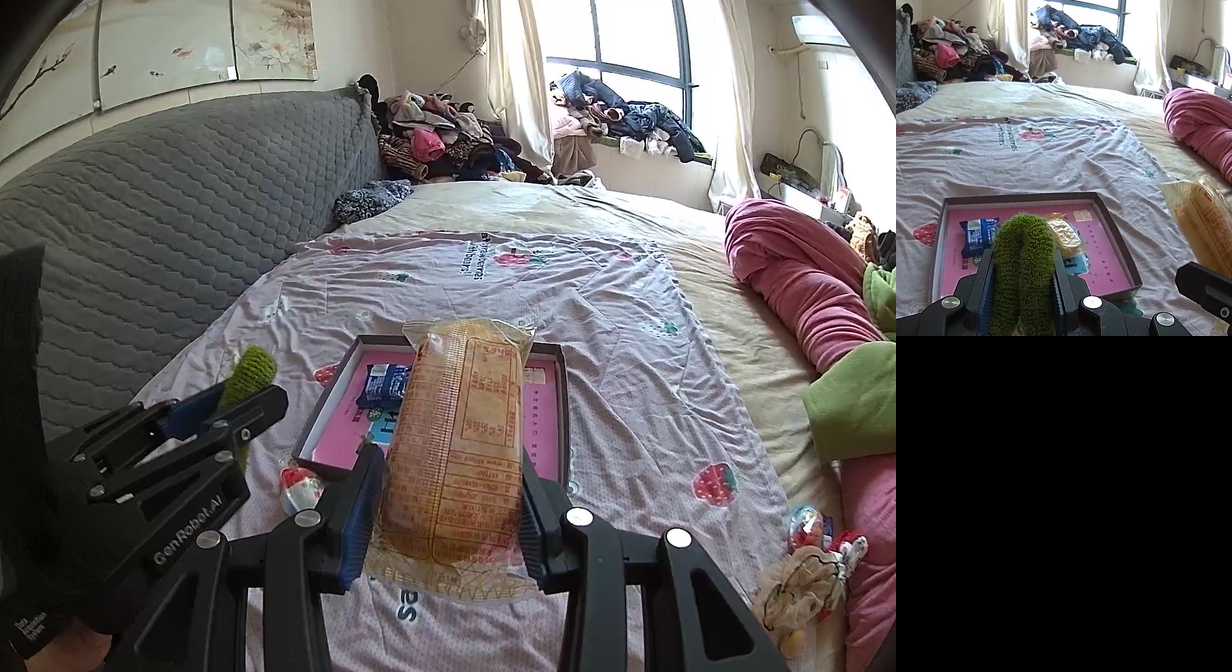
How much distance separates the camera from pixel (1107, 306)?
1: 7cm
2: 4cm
1
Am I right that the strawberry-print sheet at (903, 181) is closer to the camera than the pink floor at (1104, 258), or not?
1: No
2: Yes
1
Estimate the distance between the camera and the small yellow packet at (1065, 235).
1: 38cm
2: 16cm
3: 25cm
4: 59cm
1
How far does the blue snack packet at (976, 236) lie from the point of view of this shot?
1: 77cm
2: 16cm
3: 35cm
3
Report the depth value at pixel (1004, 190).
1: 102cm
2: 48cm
2
